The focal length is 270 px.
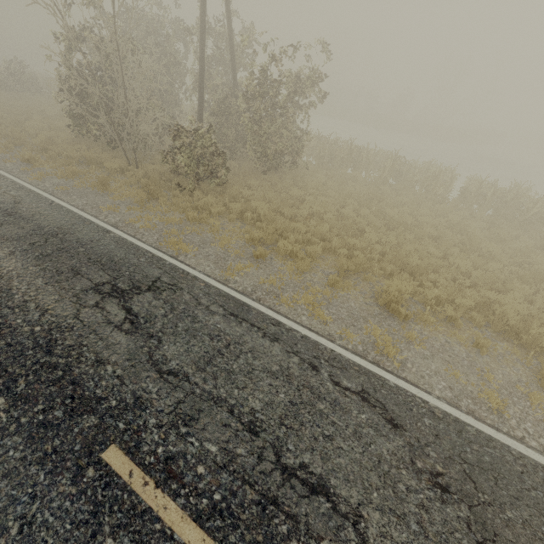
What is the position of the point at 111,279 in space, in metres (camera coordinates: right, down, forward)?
(-3.70, 0.17, 6.28)

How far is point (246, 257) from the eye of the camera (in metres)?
8.13

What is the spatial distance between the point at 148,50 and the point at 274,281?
702 inches

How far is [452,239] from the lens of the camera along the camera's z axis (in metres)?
10.9

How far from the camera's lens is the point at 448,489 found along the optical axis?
12.4ft

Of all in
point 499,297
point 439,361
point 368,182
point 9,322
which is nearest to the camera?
point 9,322

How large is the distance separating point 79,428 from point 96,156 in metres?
13.6

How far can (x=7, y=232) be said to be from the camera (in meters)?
7.16

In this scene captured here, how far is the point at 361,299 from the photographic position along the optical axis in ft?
23.8

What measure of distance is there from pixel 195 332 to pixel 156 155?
12215mm

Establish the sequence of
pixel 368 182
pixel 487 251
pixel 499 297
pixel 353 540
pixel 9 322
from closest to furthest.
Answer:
pixel 353 540 < pixel 9 322 < pixel 499 297 < pixel 487 251 < pixel 368 182

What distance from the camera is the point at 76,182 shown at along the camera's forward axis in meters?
10.9

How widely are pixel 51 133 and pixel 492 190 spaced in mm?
23295

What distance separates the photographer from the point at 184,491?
3.34 metres

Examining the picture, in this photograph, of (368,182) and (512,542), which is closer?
(512,542)

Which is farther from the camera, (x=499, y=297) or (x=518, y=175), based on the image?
(x=518, y=175)

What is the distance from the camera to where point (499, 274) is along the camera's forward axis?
8.99 meters

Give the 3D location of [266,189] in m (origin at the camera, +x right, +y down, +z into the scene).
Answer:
(-0.26, -3.90, 12.80)

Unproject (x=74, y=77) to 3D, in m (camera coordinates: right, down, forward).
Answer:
(-8.38, -8.23, 11.53)

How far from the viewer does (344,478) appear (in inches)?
145

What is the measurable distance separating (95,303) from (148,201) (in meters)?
5.78

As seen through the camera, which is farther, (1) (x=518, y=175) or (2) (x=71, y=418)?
(1) (x=518, y=175)
